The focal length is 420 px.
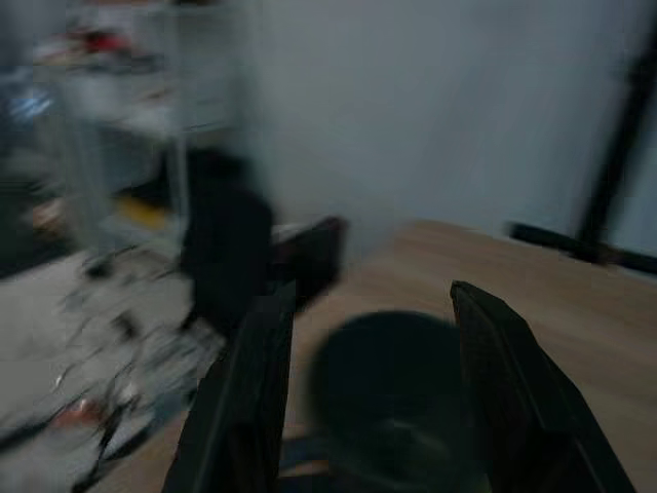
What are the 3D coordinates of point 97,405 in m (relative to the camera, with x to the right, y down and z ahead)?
(-0.565, 0.403, 1.005)

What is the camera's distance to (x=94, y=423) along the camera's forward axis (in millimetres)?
974

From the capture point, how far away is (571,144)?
2.741ft

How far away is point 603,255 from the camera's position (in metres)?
0.705

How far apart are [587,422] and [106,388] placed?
4.015 feet

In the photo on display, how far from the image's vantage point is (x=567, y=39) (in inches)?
31.06

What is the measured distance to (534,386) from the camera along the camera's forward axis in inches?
2.67

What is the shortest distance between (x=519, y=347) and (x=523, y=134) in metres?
0.916

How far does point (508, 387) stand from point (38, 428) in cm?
121.6

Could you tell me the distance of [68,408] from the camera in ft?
3.322

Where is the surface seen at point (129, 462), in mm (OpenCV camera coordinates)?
(-90, 101, 186)

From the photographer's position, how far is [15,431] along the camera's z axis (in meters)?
0.961

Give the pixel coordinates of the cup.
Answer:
(395,395)

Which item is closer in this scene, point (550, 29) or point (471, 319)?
point (471, 319)

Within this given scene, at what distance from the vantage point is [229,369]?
7.0 centimetres

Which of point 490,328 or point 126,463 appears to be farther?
point 126,463

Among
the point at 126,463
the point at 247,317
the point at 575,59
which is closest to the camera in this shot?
the point at 247,317

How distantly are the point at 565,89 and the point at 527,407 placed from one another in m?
0.921
